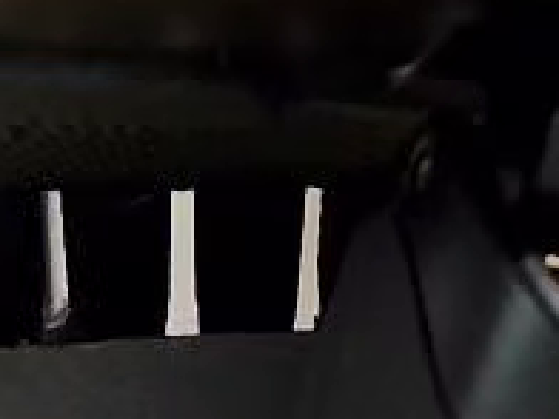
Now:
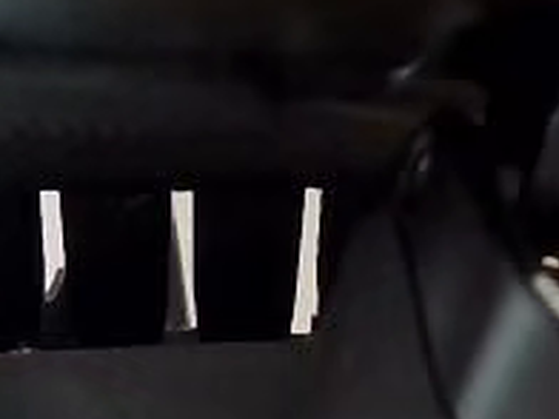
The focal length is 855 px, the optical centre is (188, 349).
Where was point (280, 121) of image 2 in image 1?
on the gripper
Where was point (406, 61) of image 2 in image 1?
on the gripper
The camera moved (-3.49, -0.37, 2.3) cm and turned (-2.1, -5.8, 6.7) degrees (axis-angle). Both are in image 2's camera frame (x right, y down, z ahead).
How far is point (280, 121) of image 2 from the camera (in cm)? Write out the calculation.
Match in image 1: it moves with the camera, so can't triangulate
Depth ≈ 6.6 cm
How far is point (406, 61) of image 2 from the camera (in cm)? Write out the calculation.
Match in image 1: it moves with the camera, so can't triangulate
Depth ≈ 6.0 cm
